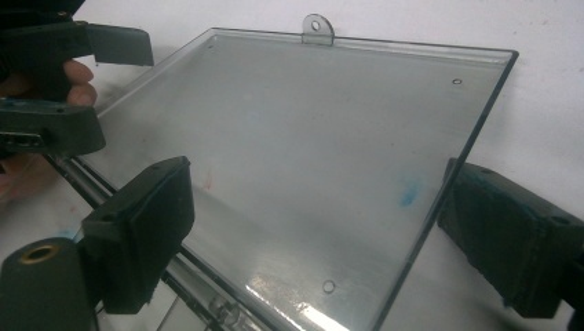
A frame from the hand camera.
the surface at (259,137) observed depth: 0.150 metres
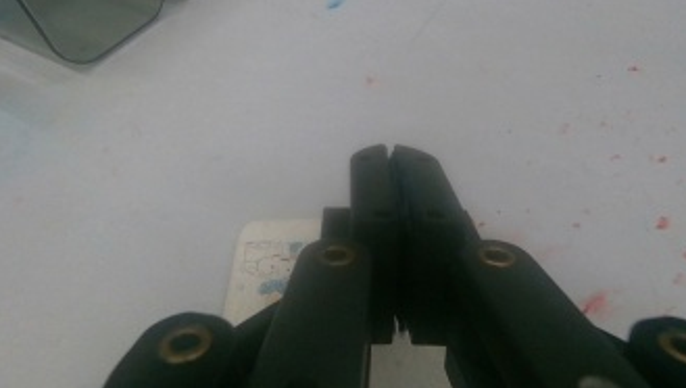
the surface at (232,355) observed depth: 0.058 metres
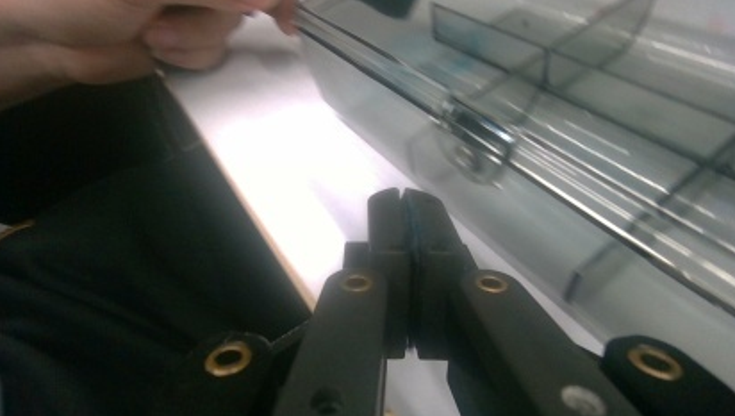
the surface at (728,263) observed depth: 0.099 metres
